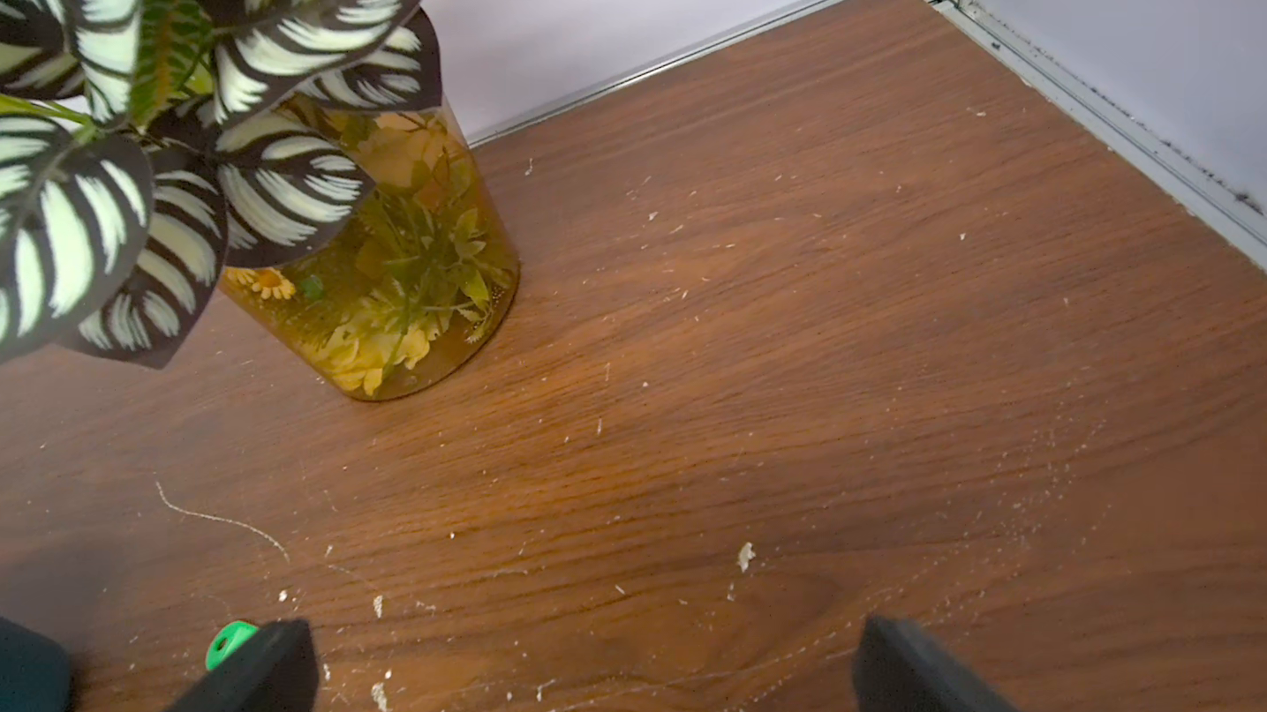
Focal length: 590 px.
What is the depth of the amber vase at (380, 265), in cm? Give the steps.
Real size: about 15.4 cm
Opposite edges: (321, 374), (457, 125)
Apparent size = sqrt((457 - 321)^2 + (374 - 125)^2) = 284 px
Depth = focal length * real size / apparent size = 590 * 15.4 / 284 = 32.0 cm
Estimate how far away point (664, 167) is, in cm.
41.1
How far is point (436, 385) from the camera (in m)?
0.356
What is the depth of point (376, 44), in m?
0.141
